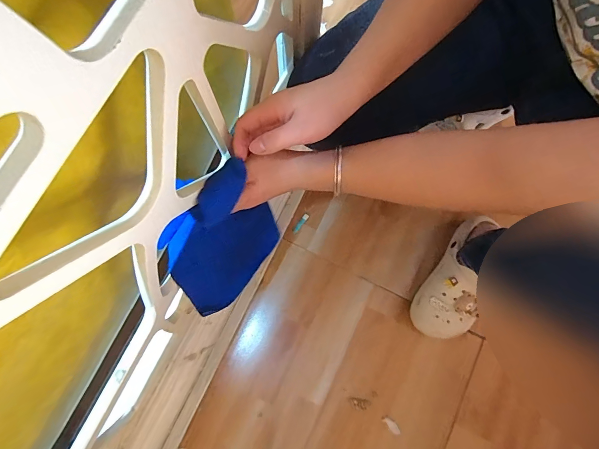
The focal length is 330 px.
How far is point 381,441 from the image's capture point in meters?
0.576

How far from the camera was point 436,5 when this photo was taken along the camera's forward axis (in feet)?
1.054

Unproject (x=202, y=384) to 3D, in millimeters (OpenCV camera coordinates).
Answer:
(-177, 293, 601)

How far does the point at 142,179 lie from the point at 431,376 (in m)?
0.573

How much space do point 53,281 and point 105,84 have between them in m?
0.132

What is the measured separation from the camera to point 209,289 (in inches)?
17.47

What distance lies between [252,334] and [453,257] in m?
0.394

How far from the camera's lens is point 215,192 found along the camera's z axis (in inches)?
14.51

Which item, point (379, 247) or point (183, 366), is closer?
point (183, 366)

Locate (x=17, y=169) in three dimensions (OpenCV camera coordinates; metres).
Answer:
(-0.149, -0.029, 0.173)

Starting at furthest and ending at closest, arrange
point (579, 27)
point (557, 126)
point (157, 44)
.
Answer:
point (557, 126) → point (579, 27) → point (157, 44)

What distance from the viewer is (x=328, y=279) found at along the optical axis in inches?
24.87

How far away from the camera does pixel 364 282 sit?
627 millimetres

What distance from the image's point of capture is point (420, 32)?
1.087ft

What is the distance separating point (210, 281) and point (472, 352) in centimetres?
50.0

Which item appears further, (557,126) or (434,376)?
(434,376)

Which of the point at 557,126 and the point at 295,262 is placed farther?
the point at 295,262

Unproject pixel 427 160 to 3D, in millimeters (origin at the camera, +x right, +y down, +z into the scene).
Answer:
(130, -66, 333)

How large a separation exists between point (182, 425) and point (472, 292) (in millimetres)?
562

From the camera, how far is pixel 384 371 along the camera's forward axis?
1.964 feet

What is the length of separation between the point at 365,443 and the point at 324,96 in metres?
0.580

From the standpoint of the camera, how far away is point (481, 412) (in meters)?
0.620

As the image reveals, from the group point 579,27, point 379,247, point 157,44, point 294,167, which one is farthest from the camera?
point 379,247
